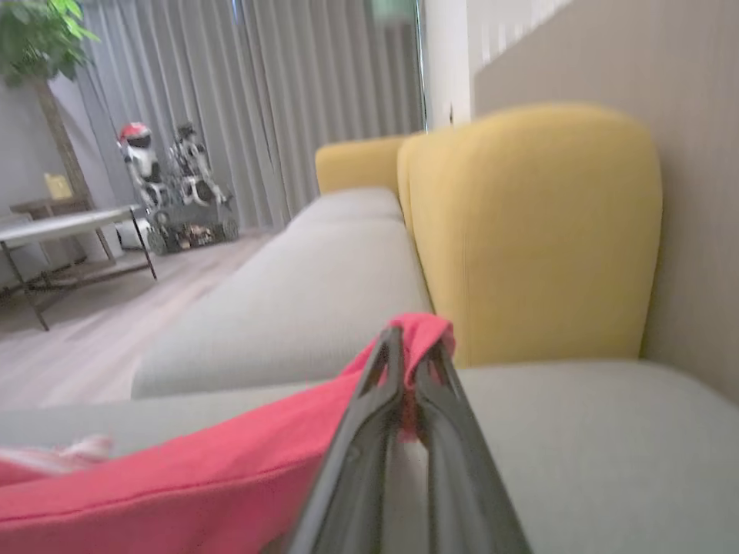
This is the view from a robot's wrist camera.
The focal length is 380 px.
depth reading for the green potted plant located at (20, 31) (metres): 2.71
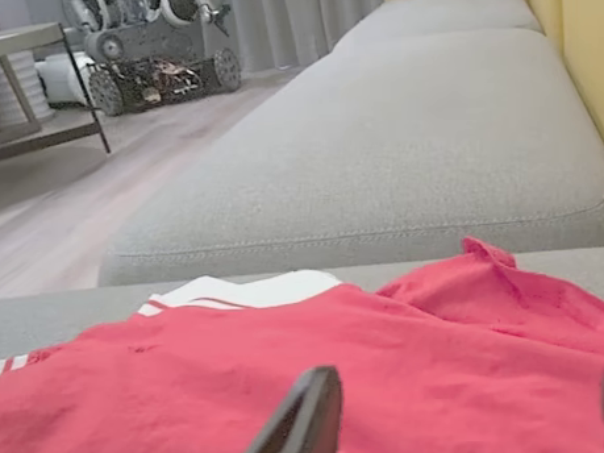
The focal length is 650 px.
depth reading for the spot at pixel (200, 304) (metres): 0.38
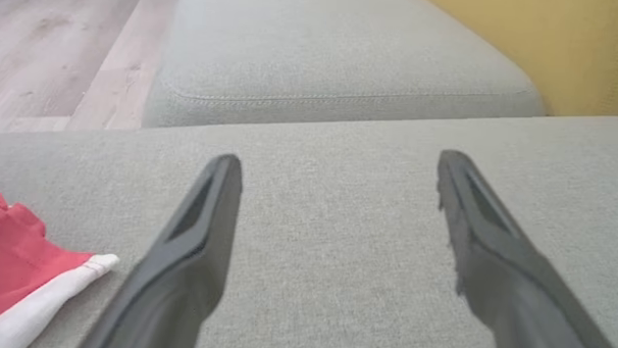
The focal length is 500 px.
depth reading for the spot at pixel (69, 3) (metres): 2.12
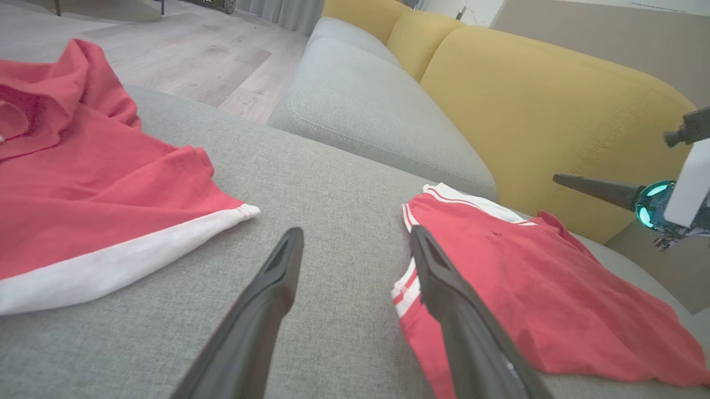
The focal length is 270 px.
depth reading for the garment located at (532, 277) (metres): 0.25
